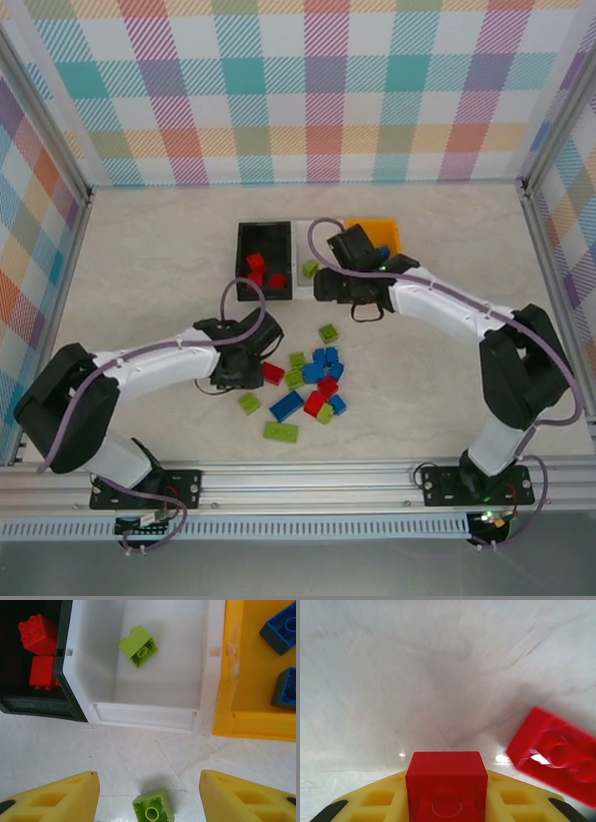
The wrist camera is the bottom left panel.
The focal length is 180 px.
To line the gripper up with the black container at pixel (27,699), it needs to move 5 inches left.
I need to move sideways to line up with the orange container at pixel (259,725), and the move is 3 inches right.
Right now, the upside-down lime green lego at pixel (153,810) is 4 inches from the gripper tips.
